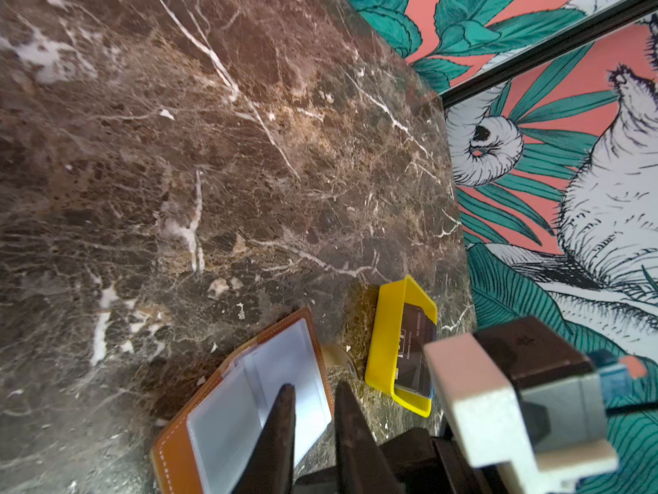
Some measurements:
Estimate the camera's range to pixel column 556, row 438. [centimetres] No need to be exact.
The depth is 10 centimetres.
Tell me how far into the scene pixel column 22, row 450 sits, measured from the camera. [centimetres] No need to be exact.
About 12 centimetres.
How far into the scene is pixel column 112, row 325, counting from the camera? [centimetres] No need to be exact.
Roughly 15 centimetres.
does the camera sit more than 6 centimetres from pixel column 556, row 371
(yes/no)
Yes.
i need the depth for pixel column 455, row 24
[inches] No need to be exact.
Its depth is about 21 inches.
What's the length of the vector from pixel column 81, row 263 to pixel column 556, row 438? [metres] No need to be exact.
It comes to 0.22 metres.
